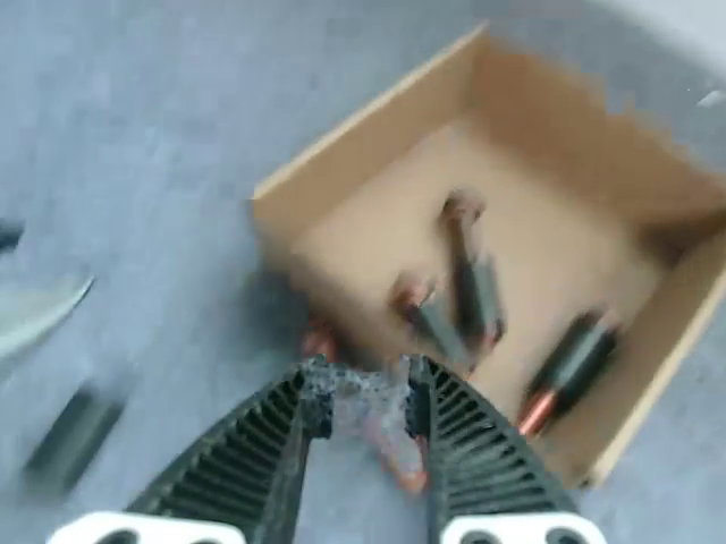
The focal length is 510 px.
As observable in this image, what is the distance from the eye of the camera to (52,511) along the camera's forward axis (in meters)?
0.177

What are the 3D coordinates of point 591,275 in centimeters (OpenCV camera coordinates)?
(10.1, 0.2, 24.1)

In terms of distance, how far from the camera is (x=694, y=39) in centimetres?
33.4

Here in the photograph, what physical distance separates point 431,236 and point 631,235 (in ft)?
0.331

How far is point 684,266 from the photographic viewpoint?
0.754 feet

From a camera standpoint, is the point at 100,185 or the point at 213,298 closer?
the point at 213,298

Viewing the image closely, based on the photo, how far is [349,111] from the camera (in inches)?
11.05

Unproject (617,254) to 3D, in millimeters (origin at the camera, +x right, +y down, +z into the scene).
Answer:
(117, -9, 248)

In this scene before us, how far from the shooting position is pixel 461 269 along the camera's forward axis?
8.83 inches

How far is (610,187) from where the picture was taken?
0.263m

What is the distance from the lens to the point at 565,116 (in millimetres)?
251

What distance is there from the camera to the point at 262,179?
25.3cm

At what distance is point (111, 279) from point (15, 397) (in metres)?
0.056

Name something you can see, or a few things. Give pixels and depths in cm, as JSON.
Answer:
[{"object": "cardboard box", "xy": [363, 119], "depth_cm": 21.7}]

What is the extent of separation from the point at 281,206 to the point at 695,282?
6.52 inches

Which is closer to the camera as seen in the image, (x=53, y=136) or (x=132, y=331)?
(x=132, y=331)

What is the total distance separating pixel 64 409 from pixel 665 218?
0.273 m

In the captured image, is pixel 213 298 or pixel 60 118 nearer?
pixel 213 298
